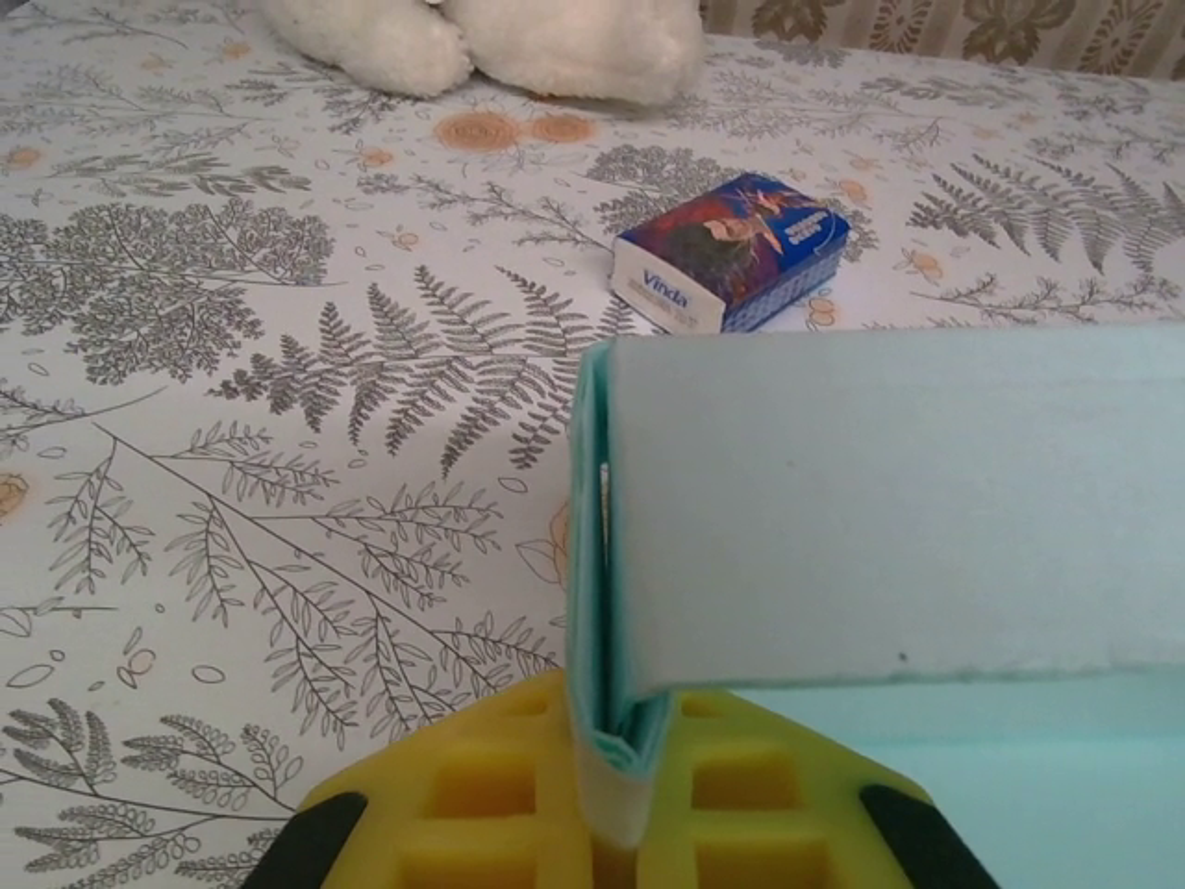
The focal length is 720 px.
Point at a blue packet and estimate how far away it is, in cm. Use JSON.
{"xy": [732, 250], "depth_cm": 24.5}
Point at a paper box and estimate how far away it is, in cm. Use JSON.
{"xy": [889, 538], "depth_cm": 5.6}
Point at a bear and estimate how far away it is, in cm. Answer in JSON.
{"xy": [502, 37], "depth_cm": 33.9}
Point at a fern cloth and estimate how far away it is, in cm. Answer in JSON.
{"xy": [224, 465], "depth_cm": 20.8}
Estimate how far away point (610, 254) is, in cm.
28.9
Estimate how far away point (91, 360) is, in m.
0.231
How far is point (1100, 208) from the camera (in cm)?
34.3
